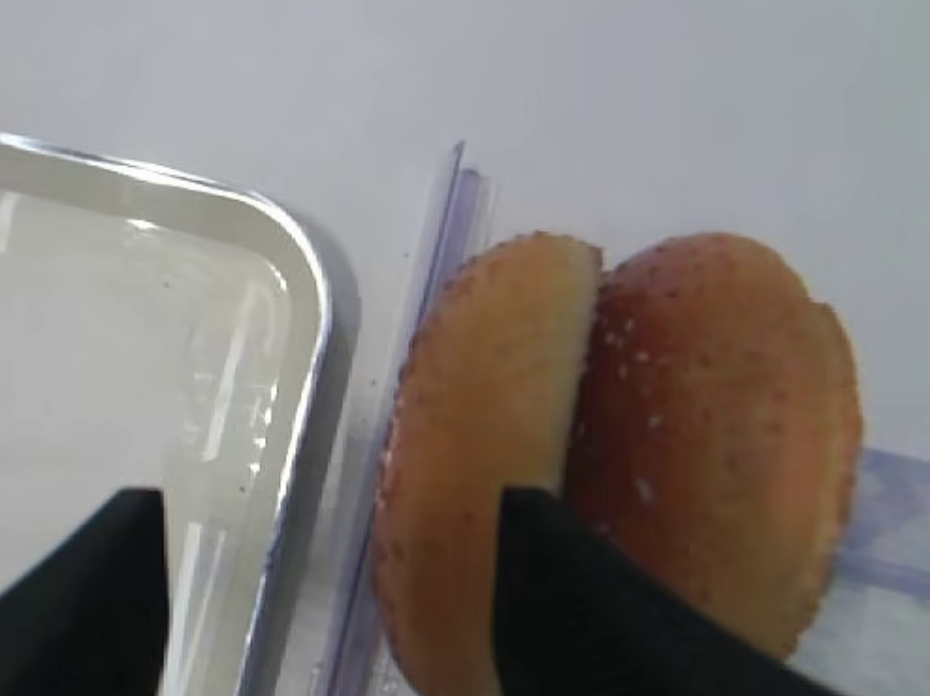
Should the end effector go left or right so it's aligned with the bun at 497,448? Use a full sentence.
With the gripper as reference, the bun at 497,448 sits to the right.
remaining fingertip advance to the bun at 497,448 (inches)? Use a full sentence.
The fingertips would draw even with the bun at 497,448 after a forward move of 0.7 in.
